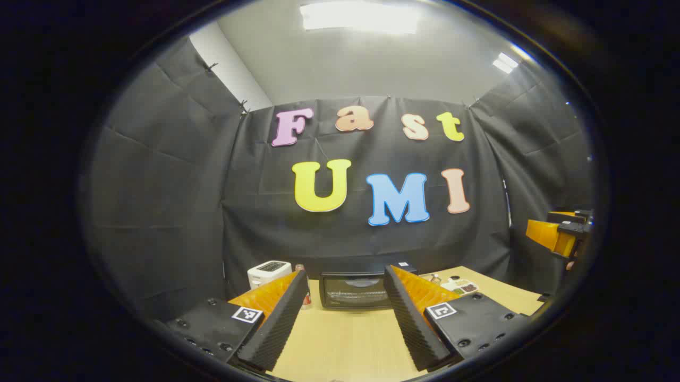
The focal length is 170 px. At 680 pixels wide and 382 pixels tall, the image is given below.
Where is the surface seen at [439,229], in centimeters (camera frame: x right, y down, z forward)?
(60.1, 24.5, 88.9)

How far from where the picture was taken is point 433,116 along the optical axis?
1085 millimetres

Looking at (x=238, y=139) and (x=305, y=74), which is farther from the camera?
(x=305, y=74)

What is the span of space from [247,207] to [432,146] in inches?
51.59

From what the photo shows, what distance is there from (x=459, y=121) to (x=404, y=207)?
1.022m

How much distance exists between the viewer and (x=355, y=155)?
1032 mm

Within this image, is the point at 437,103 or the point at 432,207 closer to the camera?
the point at 432,207

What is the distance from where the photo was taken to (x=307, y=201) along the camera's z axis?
95.4 centimetres

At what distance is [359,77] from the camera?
1.940 metres

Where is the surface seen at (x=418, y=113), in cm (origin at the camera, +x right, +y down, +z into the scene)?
(61.6, -71.9, 109.9)

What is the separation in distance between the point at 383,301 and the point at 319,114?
1.377m

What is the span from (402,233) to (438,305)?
0.913 meters

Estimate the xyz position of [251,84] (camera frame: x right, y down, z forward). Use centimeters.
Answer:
(-138.0, -192.4, 182.4)

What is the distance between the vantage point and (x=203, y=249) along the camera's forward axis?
0.671 m

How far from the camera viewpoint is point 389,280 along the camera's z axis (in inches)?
4.90

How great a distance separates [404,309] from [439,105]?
64.65 inches

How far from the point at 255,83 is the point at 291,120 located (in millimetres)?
1870

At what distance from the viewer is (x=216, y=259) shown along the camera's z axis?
29.61 inches

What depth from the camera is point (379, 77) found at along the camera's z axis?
73.38 inches

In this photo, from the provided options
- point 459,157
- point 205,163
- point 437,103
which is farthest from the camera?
point 437,103

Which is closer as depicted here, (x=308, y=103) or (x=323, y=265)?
(x=323, y=265)

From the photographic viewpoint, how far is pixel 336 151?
41.37 inches

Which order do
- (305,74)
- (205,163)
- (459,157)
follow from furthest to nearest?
(305,74) > (459,157) > (205,163)
